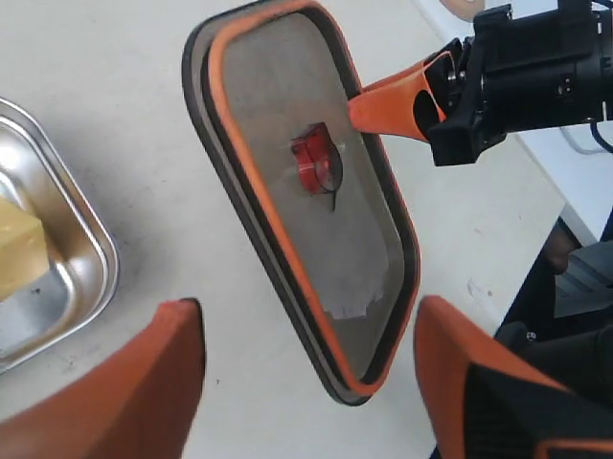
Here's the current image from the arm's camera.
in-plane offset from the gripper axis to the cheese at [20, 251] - 15.8 centimeters to the left, 4.2 centimeters down.
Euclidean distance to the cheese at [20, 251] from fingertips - 21.3 centimeters.
